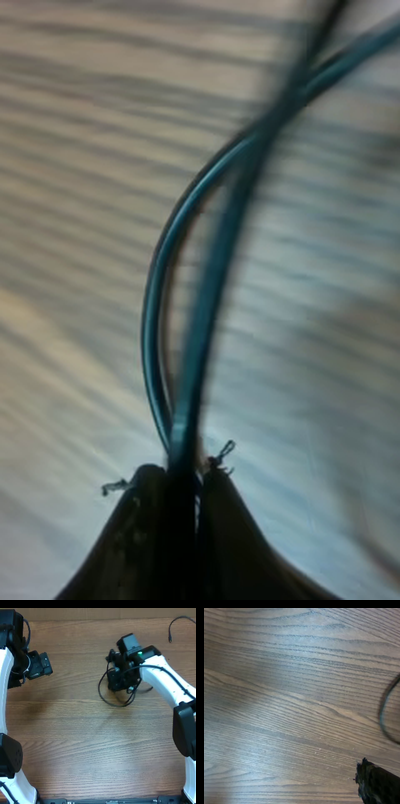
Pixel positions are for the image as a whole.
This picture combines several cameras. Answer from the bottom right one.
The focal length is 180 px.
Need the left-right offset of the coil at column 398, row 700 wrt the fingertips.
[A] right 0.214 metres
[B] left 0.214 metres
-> [A] right 0.214 metres
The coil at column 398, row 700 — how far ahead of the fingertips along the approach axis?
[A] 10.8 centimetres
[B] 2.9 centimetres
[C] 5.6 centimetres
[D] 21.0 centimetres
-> [D] 21.0 centimetres
